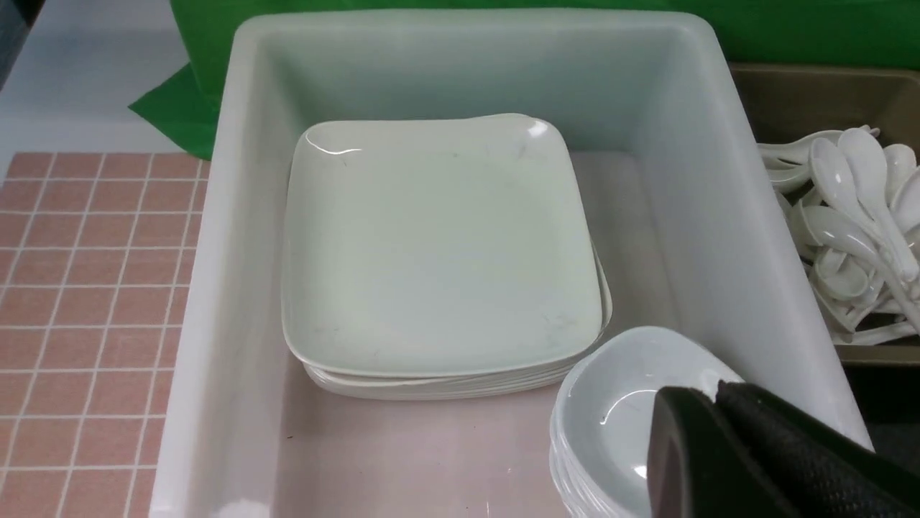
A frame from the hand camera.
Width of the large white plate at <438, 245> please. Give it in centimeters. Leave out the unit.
25
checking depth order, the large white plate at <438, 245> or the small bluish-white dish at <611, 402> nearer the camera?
small bluish-white dish
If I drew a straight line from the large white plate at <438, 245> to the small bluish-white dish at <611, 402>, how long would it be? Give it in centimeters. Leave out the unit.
19
